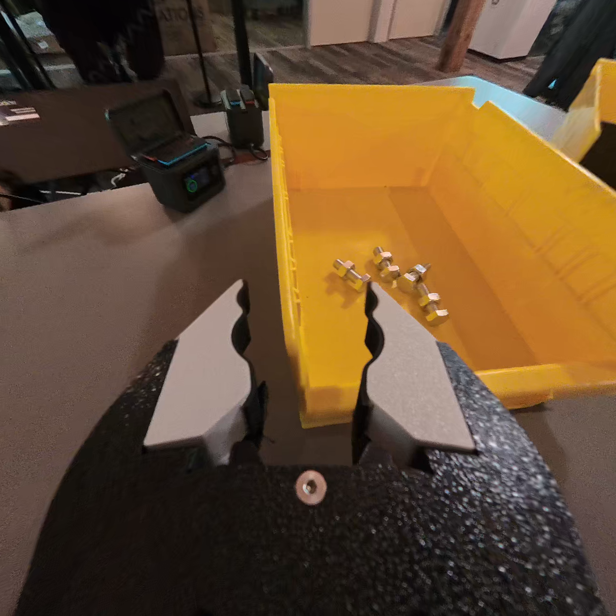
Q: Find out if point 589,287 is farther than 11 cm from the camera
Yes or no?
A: yes
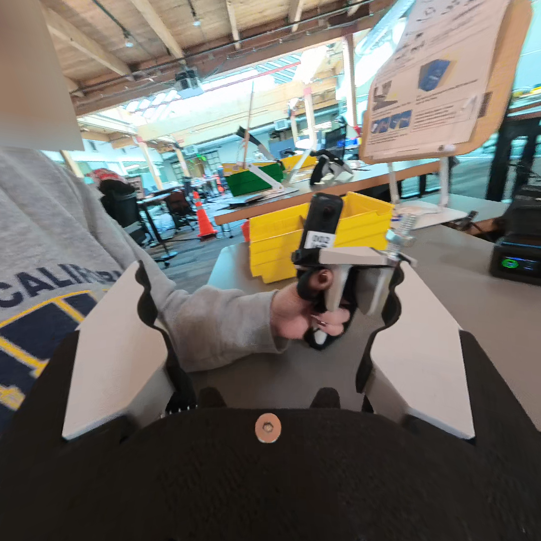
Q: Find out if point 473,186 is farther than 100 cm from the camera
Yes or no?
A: yes
